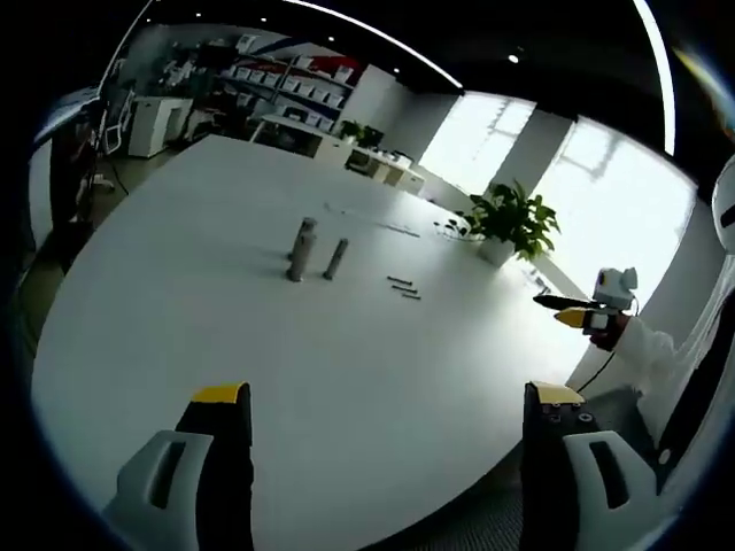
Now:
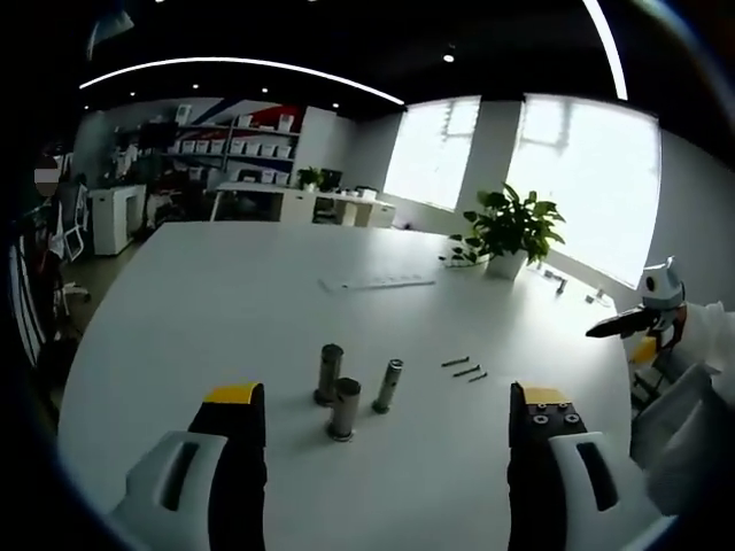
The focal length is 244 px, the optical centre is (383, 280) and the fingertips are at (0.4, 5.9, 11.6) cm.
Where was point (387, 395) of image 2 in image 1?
[333, 266]
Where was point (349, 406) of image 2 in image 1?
[302, 262]
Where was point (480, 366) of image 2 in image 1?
[418, 292]
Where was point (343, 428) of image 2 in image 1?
[295, 275]
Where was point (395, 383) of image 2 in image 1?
[342, 257]
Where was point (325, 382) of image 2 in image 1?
[295, 248]
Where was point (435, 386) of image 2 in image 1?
[375, 286]
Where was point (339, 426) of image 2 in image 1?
[293, 272]
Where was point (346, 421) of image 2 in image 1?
[298, 271]
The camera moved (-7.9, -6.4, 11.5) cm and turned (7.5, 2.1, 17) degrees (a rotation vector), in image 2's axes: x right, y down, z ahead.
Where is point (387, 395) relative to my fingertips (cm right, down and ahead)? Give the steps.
In image 1: (333, 266)
Lens distortion: too large to triangulate
Estimated depth ≈ 21.0 cm
Right of the camera ≈ 0.4 cm
Down from the camera ≈ 10.8 cm
From the fingertips = (right, down, depth) − fingertips = (0.4, 10.8, 21.0) − (0.4, 5.9, 11.6) = (0.0, 4.9, 9.4) cm
Between the fingers? no
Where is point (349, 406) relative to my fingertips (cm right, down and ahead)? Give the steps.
In image 1: (302, 262)
Lens distortion: too large to triangulate
Estimated depth ≈ 16.1 cm
Right of the camera ≈ -2.5 cm
Down from the camera ≈ 9.4 cm
From the fingertips = (right, down, depth) − fingertips = (-2.5, 9.4, 16.1) − (0.4, 5.9, 11.6) = (-2.9, 3.5, 4.5) cm
Between the fingers? no
